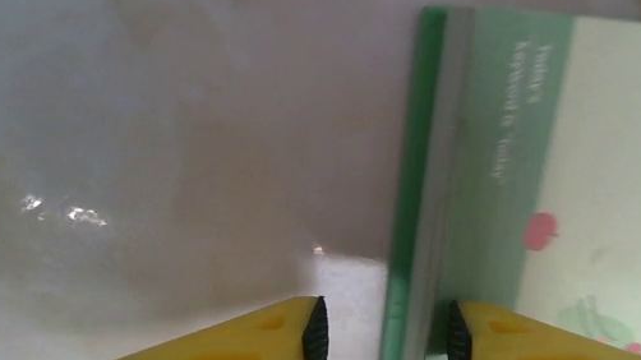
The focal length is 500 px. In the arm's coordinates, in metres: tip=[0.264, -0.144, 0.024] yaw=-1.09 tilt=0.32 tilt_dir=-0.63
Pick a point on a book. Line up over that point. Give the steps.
Book: pixel (604, 181)
Going straight down, the gripper lands at: (373, 289)
Gap right in the picture ≈ 0.039 m
Gap up in the picture ≈ 0.026 m
Picture right, in the arm's axes = (cos(yaw), sin(yaw)) = (cos(-1.09), sin(-1.09)) = (0.462, -0.887)
Picture up, in the arm's axes = (-sin(yaw), cos(yaw)) = (0.887, 0.462)
Move = gap right × picture right + gap up × picture up = 0.039 × (0.462, -0.887) + 0.026 × (0.887, 0.462) = (0.041, -0.023) m
New position = tip + move = (0.264, -0.144) + (0.041, -0.023) = (0.305, -0.167) m
Distance to move = √(0.041² + (-0.023)²) = 0.047 m
Lined up to begin with (within 0.02 m)? 0.047 ≥ 0.02, so no
